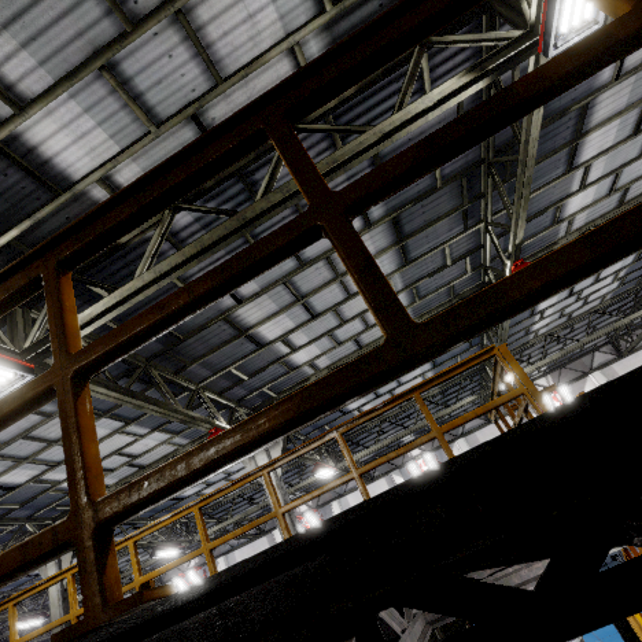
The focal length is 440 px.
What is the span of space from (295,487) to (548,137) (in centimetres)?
1609

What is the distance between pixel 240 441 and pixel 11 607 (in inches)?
269

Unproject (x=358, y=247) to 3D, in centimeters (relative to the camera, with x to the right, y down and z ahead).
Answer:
(10, -20, 121)

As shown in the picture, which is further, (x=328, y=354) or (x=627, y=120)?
(x=328, y=354)

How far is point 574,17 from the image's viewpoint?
4.63 meters

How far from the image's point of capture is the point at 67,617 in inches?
204

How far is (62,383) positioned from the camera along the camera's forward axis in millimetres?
1367

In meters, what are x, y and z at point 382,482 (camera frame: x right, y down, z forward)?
(3.47, 9.41, 25.37)

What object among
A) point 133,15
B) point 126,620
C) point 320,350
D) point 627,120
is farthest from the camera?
point 320,350

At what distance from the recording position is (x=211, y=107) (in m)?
5.32

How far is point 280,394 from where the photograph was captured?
12768 mm

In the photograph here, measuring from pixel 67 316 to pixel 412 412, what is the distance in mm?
20353

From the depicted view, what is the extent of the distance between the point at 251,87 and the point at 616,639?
16.2m

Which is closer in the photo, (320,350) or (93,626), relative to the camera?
(93,626)

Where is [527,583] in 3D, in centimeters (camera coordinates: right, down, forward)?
(188, 241, 403)

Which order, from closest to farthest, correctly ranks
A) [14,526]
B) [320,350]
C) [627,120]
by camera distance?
1. [627,120]
2. [320,350]
3. [14,526]

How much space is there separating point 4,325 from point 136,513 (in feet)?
22.2

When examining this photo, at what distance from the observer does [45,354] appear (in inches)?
227

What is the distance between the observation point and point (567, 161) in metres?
9.32

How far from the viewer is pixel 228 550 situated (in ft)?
86.8

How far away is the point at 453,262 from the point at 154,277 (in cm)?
737

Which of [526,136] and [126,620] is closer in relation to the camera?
[126,620]

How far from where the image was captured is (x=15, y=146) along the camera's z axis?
4.71m
